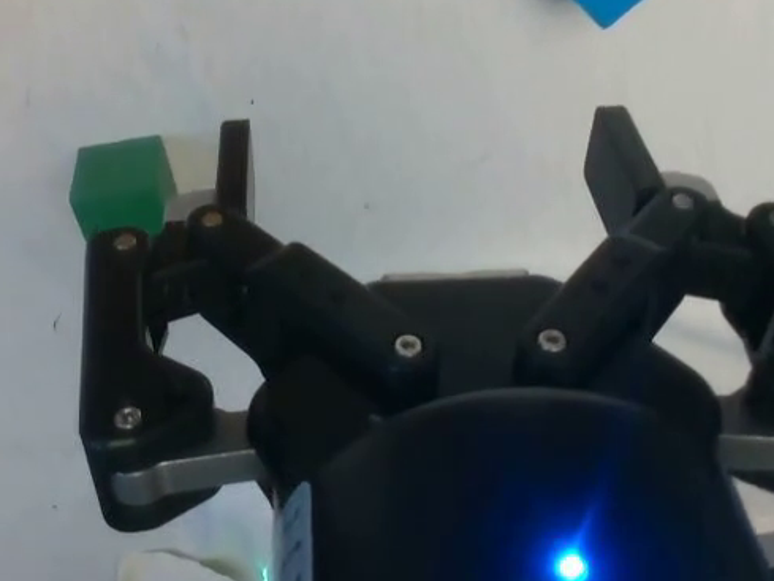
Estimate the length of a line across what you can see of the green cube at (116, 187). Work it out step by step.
Physical size ≈ 5.9 cm
Endpoints: (71, 191), (173, 183)
Apparent size = sqrt((173 - 71)^2 + (191 - 183)^2) = 102 px
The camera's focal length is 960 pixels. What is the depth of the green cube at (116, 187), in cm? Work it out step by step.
Distance = focal length * physical size / apparent size = 960 * 5.9 / 102 = 55.5 cm
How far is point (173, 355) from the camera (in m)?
0.678
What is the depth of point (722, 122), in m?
0.574
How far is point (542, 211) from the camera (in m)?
0.610
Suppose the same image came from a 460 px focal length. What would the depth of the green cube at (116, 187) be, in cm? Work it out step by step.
Distance = focal length * physical size / apparent size = 460 * 5.9 / 102 = 26.6 cm
